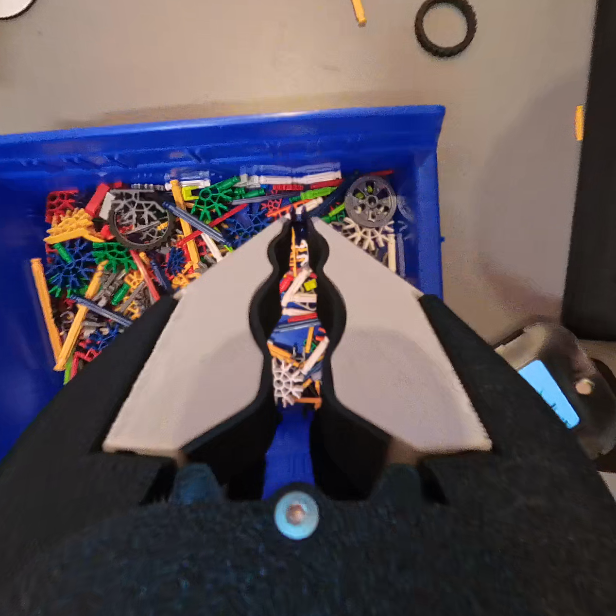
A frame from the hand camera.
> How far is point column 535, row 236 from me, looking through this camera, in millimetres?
303 millimetres
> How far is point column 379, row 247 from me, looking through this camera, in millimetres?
291 millimetres
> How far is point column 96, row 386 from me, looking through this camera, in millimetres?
75 millimetres
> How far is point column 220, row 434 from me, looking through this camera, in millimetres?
68 millimetres
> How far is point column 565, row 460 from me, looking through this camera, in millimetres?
65 millimetres
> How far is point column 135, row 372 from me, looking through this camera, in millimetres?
78 millimetres
